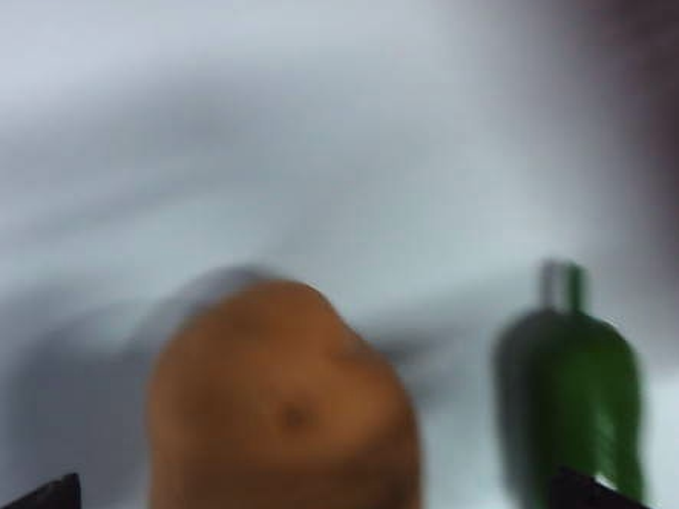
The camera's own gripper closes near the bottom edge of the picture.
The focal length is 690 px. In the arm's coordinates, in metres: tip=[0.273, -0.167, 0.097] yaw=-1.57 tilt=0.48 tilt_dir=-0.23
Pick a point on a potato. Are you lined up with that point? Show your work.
Potato: at (284, 469)
Spot straight below the gripper: (307, 485)
Error right in the picture ~ -0.005 m
Error up in the picture ~ 0.003 m
Picture right, in the arm's axes = (cos(yaw), sin(yaw)) = (cos(-1.57), sin(-1.57)) = (0.001, -1.000)
Picture up, in the arm's axes = (-sin(yaw), cos(yaw)) = (1.000, 0.001)
Move = error right * picture right + error up * picture up = -0.005 * (0.001, -1.000) + 0.003 * (1.000, 0.001) = (0.003, 0.005) m
Target = tip + move = (0.273, -0.167) + (0.003, 0.005) = (0.276, -0.162) m
Distance to move = sqrt(0.003**2 + 0.005**2) = 0.006 m
Lined up (within 0.02 m)? 0.006 < 0.02, so yes
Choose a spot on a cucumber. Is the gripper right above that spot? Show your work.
Cucumber: at (589, 428)
Spot straight below the gripper: (307, 485)
Error right in the picture ~ 0.081 m
Error up in the picture ~ 0.012 m
Picture right, in the arm's axes = (cos(yaw), sin(yaw)) = (cos(-1.57), sin(-1.57)) = (0.001, -1.000)
Picture up, in the arm's axes = (-sin(yaw), cos(yaw)) = (1.000, 0.001)
Move = error right * picture right + error up * picture up = 0.081 * (0.001, -1.000) + 0.012 * (1.000, 0.001) = (0.012, -0.081) m
Target = tip + move = (0.273, -0.167) + (0.012, -0.081) = (0.285, -0.248) m
Distance to move = sqrt(0.012**2 + (-0.081)**2) = 0.082 m
Lined up (within 0.02 m)? 0.082 >= 0.02, so no
